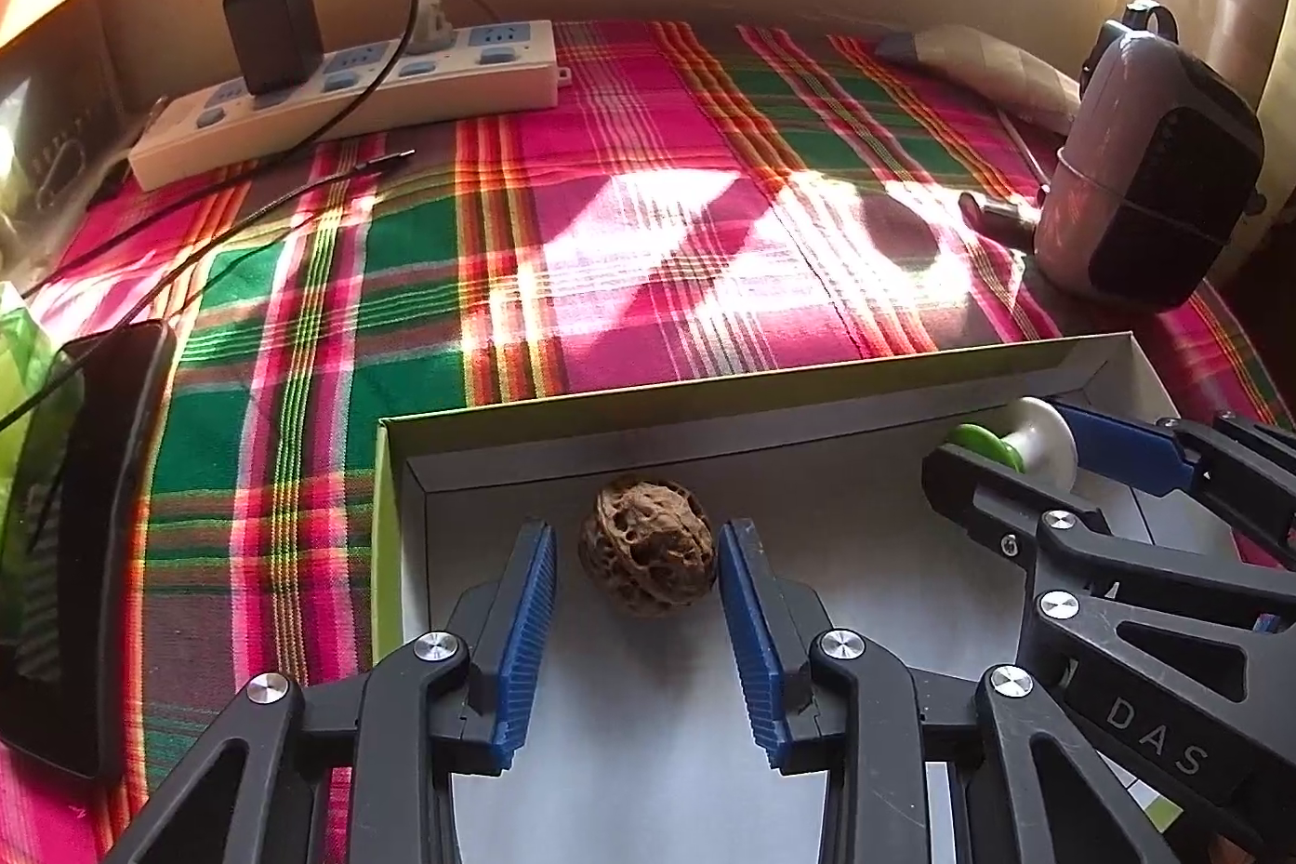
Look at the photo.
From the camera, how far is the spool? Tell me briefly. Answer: The spool lies at roughly 12.7 cm from the camera.
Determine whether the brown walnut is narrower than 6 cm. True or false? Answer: true
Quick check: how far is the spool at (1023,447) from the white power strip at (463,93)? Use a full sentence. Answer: As the crow flies, the spool to the white power strip is 26.8 cm.
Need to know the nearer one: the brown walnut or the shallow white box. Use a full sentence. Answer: Of the brown walnut and the shallow white box, the shallower in depth is the brown walnut.
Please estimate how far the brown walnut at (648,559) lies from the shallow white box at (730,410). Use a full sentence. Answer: The vector from the brown walnut to the shallow white box has a length of 4.1 cm.
